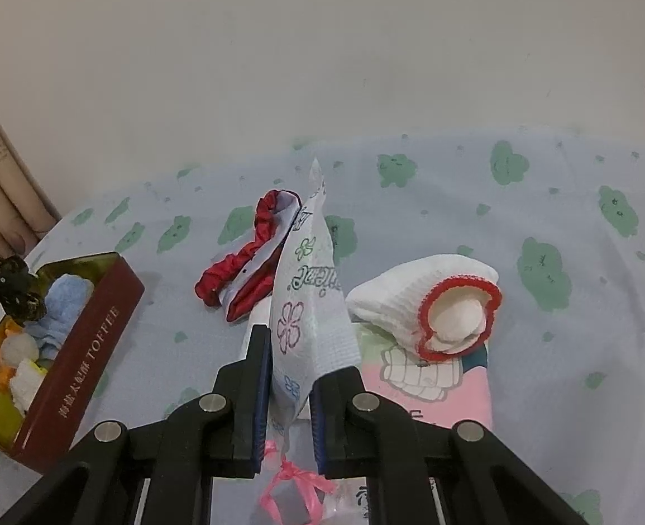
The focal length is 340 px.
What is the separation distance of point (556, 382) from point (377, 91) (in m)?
0.36

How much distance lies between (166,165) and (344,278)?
44.4 cm

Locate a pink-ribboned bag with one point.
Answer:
[296, 494]

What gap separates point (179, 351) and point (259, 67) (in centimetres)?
35.3

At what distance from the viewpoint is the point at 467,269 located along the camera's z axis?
18.3 centimetres

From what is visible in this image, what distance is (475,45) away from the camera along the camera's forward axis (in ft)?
0.99

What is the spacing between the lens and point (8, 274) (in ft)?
0.77

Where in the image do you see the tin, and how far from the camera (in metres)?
(84, 360), 0.243 metres

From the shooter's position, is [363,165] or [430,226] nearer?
[430,226]

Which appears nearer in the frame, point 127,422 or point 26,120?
point 127,422

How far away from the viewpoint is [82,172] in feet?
2.06

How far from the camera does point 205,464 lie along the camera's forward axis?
6.1cm

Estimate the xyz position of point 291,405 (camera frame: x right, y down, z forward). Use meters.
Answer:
(-0.008, 0.040, 0.092)

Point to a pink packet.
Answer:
[447, 393]

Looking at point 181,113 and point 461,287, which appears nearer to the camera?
point 461,287

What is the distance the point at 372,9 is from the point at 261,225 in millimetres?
273

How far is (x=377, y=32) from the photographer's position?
32.5 cm

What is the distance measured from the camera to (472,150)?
1.147ft

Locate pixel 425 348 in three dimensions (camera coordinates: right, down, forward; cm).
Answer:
(5.5, 4.5, 17.3)

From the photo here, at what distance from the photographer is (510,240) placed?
0.829 ft
